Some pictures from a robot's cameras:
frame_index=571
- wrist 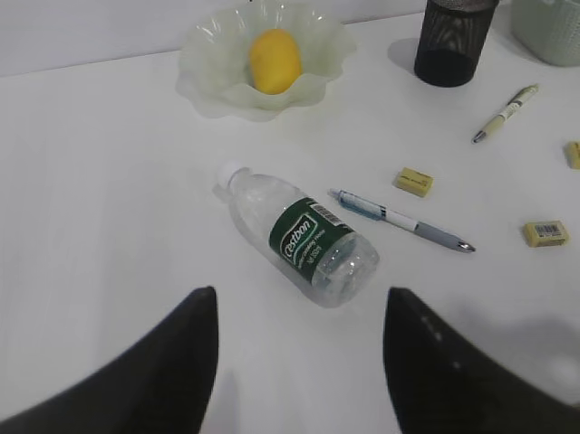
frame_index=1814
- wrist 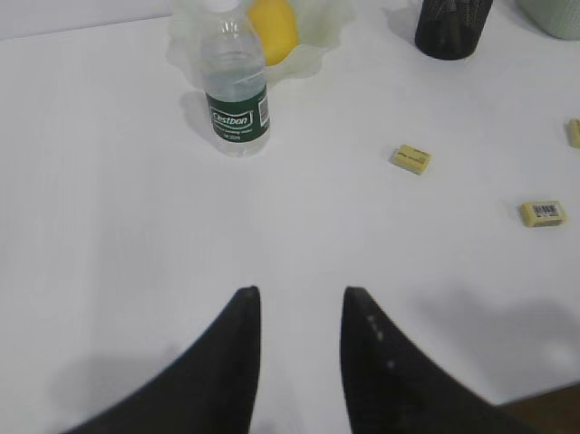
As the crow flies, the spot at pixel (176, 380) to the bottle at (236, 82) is 13.6in.
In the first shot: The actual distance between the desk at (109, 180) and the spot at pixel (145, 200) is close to 2.1in.
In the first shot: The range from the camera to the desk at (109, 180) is 19.0in.
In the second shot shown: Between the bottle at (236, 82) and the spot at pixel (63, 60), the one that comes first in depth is the bottle at (236, 82).
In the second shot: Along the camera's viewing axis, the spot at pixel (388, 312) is 14.3in out.
